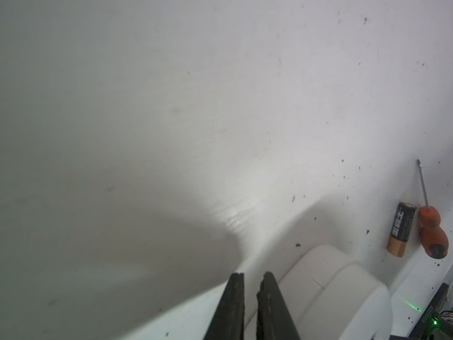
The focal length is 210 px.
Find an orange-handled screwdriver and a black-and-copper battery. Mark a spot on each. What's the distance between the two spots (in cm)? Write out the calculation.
Orange-handled screwdriver: at (432, 235), depth ≈ 24.7 cm
Black-and-copper battery: at (405, 209), depth ≈ 19.3 cm
Difference across the image ≈ 8.2 cm
Depth difference = 24.7 − 19.3 = 5.4 cm
Straight-line distance = √(difference across the image² + depth difference²) = √(8.2² + 5.4²) = 9.8 cm
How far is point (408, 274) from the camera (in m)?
0.286
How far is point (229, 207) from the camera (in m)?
0.090
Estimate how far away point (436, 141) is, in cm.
22.0
